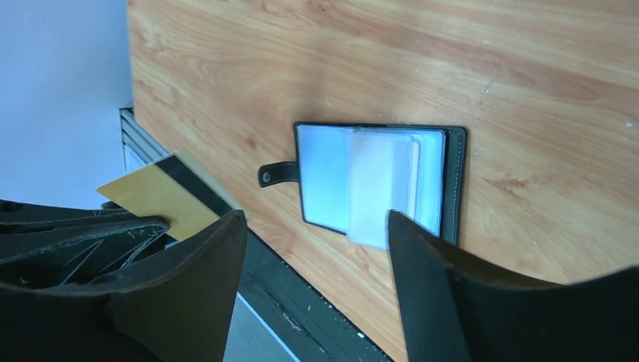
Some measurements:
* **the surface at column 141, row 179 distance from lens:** 17.1 centimeters
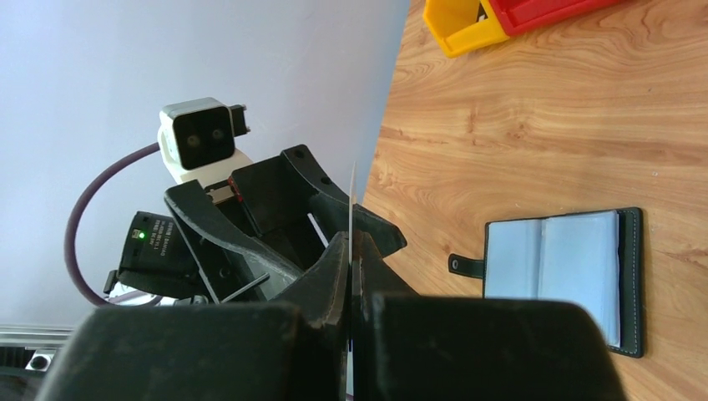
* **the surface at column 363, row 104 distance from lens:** 79.3 centimeters
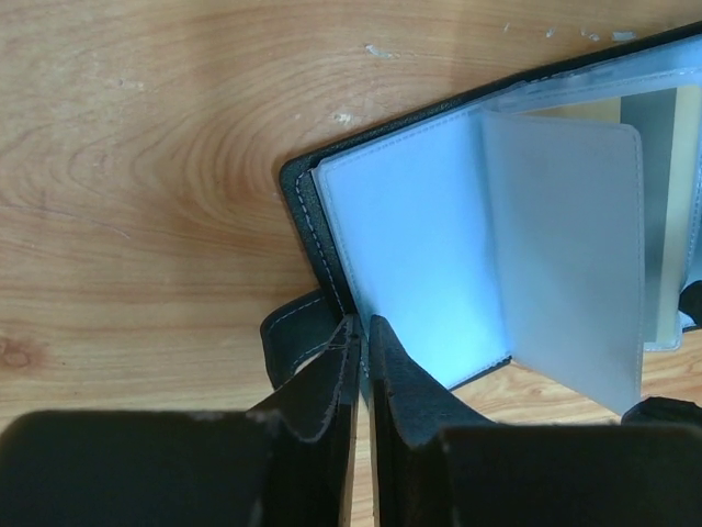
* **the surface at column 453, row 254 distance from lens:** 14.6 centimeters
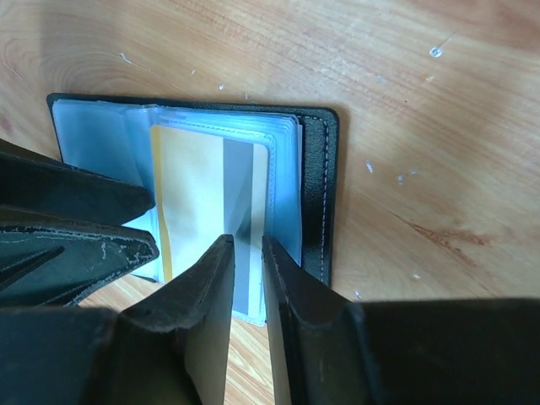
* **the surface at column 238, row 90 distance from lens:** 13.9 centimeters
